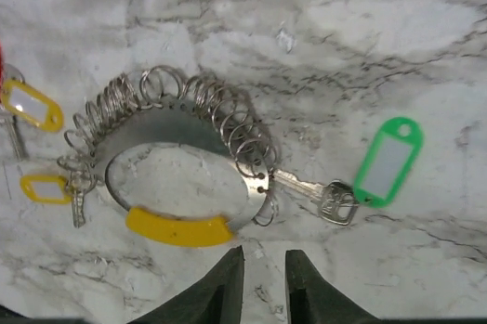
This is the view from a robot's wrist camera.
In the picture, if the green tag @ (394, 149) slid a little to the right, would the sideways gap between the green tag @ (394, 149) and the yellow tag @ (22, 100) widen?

yes

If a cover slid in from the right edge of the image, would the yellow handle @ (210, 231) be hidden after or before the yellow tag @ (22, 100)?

before

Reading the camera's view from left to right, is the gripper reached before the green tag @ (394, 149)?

yes

